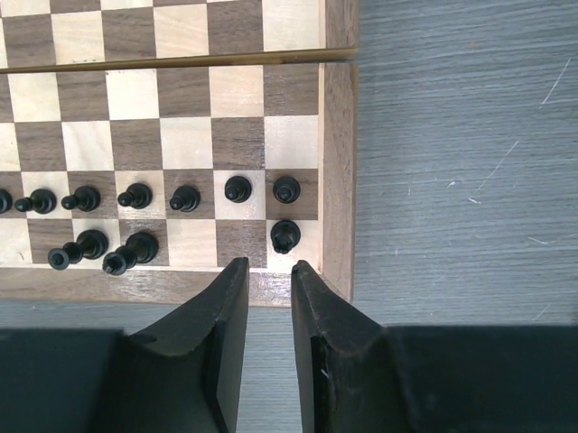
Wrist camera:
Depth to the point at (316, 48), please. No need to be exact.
21 centimeters

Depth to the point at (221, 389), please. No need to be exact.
8 centimeters

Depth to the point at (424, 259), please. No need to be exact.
25 centimeters

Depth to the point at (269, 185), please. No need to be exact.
23 centimeters

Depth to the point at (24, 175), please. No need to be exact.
23 centimeters

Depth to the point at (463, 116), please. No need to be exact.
24 centimeters

